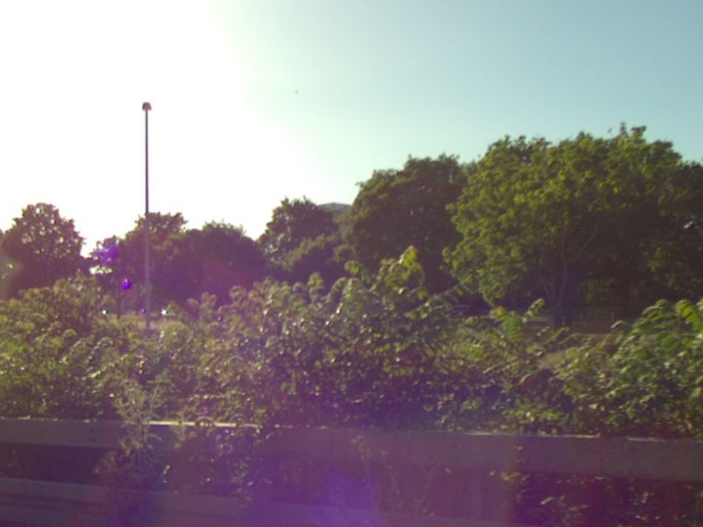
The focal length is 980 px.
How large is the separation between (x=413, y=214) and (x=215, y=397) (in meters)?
70.1

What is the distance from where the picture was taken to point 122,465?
21.7 ft

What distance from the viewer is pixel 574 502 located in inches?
218

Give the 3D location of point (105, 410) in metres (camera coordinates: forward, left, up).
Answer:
(6.92, 1.80, -1.04)

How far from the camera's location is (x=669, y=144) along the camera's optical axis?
5065 centimetres

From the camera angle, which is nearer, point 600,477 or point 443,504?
point 600,477

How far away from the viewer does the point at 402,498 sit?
224 inches

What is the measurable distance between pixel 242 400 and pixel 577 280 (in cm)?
4788

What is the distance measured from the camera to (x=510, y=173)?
55.5m

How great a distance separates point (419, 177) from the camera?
79.6 m

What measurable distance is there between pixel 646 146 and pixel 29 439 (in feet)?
156

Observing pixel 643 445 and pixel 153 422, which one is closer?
pixel 643 445

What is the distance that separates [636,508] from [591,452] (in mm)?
784

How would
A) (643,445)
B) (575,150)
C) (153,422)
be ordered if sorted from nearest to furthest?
(643,445) → (153,422) → (575,150)

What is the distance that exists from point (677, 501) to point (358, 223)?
7398 cm

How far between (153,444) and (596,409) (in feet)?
8.17

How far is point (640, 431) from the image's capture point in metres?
4.79

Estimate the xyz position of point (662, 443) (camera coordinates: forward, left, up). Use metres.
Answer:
(4.73, -1.39, -0.81)

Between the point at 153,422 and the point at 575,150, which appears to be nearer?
the point at 153,422

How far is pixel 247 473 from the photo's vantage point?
6460 mm

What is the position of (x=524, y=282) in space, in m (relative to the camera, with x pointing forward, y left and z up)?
(55.98, -9.15, -1.11)

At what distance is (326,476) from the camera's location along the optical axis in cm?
611

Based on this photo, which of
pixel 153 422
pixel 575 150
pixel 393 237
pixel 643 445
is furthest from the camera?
pixel 393 237
